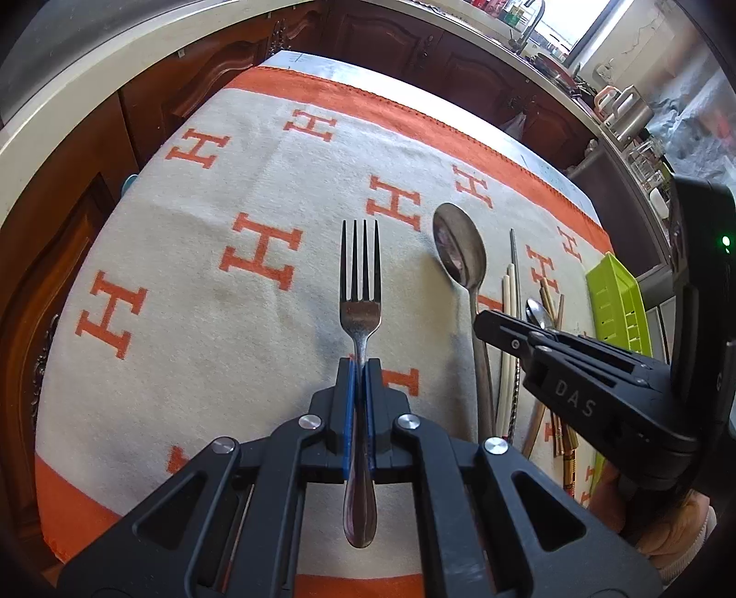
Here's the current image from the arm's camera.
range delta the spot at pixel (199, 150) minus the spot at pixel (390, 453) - 11.7 cm
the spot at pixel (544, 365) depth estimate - 8.6 cm
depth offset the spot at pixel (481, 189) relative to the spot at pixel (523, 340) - 14.7 cm
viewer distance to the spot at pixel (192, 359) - 12.9 cm
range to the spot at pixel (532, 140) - 84.2 cm
